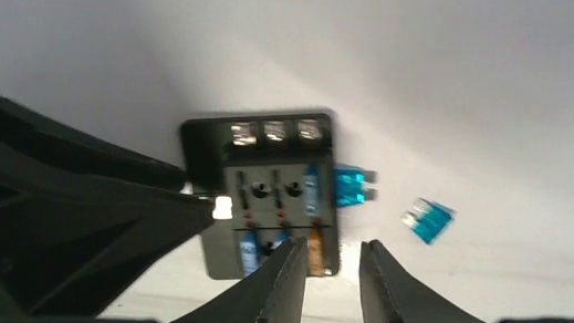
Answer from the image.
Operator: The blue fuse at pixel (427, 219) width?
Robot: 1.8 cm
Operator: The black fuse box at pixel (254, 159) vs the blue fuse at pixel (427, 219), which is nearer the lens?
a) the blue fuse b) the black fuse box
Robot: b)
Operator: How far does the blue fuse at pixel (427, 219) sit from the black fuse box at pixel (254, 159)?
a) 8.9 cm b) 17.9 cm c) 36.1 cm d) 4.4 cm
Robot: a)
